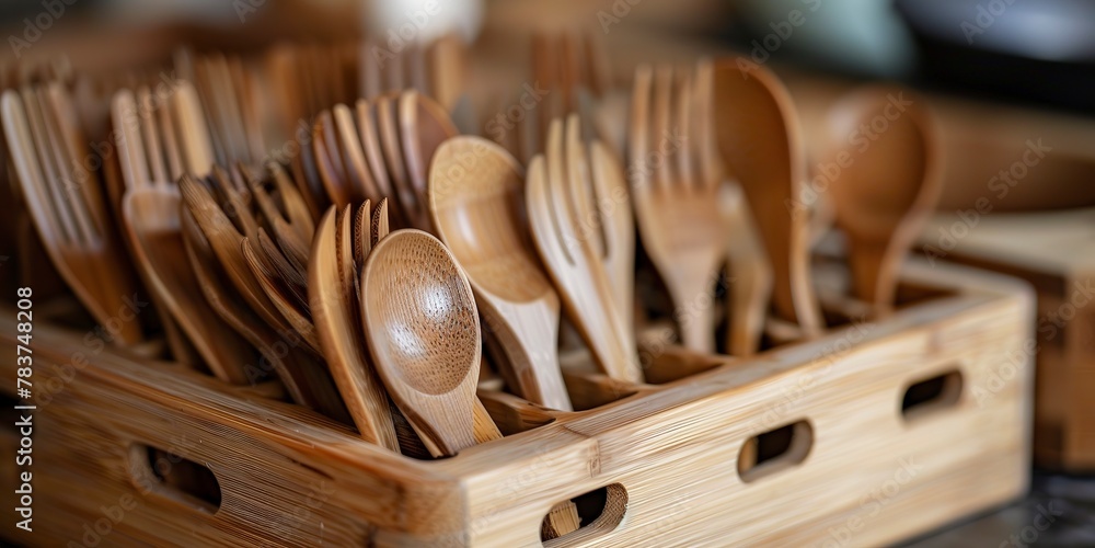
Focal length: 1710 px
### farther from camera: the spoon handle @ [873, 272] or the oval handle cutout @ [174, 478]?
the spoon handle

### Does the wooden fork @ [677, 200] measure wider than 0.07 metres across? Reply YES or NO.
NO

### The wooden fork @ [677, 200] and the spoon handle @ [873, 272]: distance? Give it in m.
0.077 metres

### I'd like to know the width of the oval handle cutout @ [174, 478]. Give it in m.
0.013 metres

